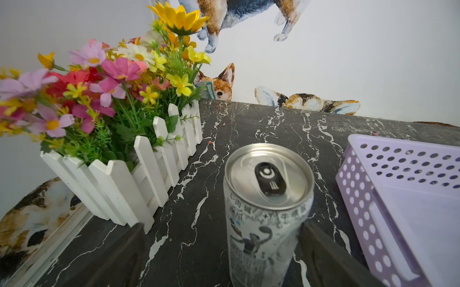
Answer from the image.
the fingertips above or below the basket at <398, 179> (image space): below
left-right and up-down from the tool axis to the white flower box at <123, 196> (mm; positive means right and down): [-103, 33]
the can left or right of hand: right
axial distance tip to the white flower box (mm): 59
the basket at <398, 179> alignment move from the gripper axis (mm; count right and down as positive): [271, 77]
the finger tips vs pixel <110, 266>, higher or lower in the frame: higher
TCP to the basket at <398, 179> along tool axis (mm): 135
